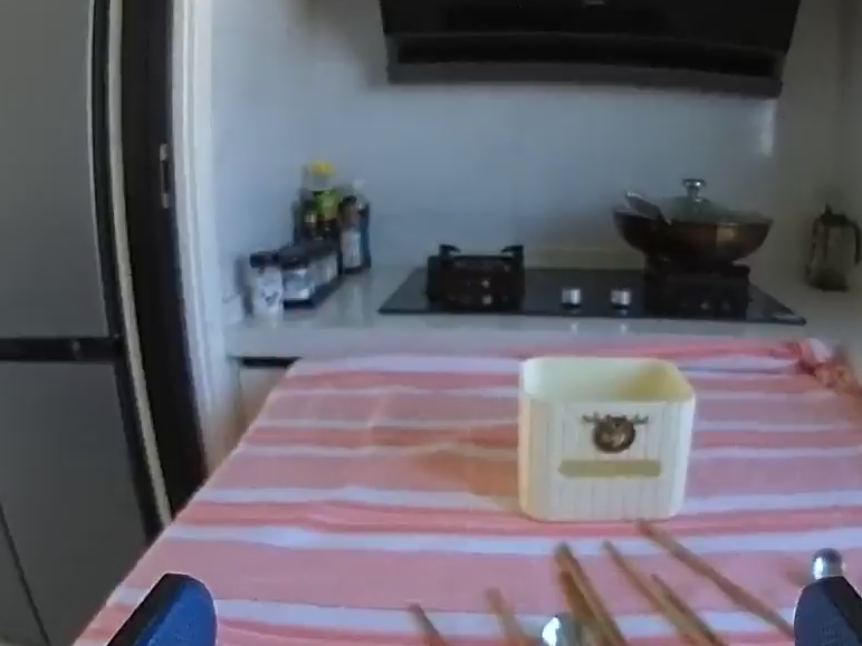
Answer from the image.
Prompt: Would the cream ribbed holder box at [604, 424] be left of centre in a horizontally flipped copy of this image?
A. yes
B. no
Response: A.

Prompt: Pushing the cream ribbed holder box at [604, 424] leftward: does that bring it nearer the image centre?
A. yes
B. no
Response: A.

